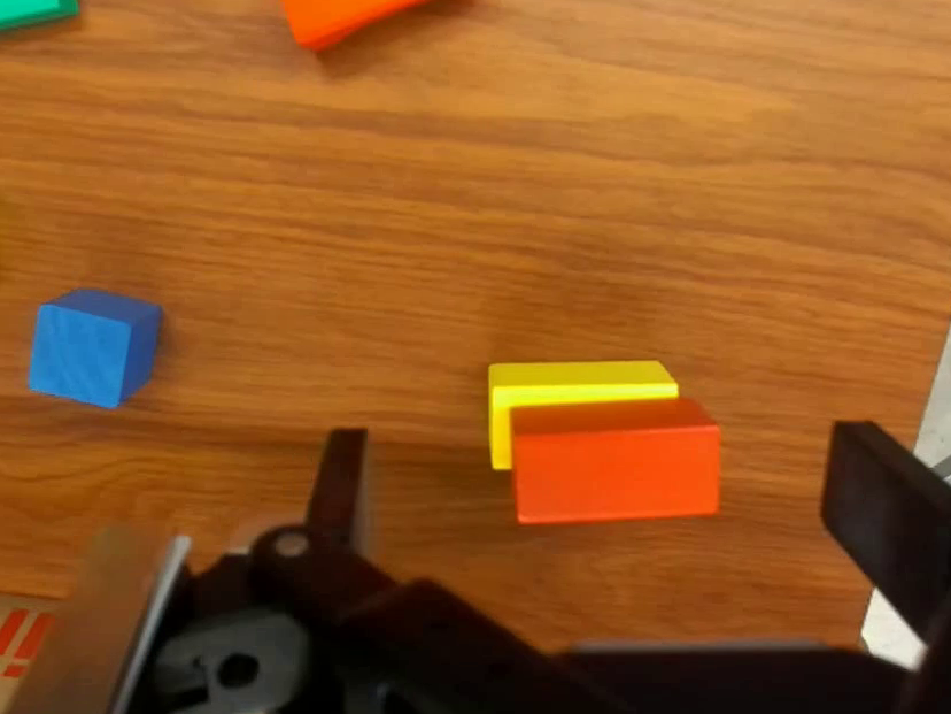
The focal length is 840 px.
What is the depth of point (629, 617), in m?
0.343
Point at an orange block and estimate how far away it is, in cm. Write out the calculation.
Pixel: (615, 460)
Opposite edges: (514, 466), (719, 455)
Apparent size = sqrt((719 - 514)^2 + (466 - 455)^2) = 205 px
Actual size: about 6.3 cm
Depth = focal length * actual size / apparent size = 840 * 6.3 / 205 = 25.8 cm
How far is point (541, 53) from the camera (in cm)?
28.2
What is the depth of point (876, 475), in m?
0.142
